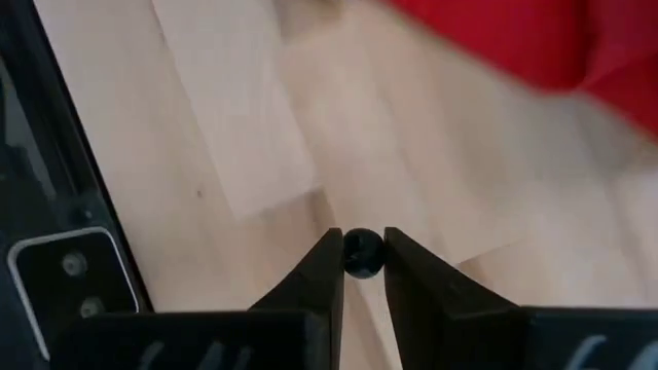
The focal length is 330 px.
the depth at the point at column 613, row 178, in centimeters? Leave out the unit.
15.1
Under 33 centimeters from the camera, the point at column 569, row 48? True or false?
true
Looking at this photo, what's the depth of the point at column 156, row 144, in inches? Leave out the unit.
5.9
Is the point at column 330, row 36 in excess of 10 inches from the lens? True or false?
false
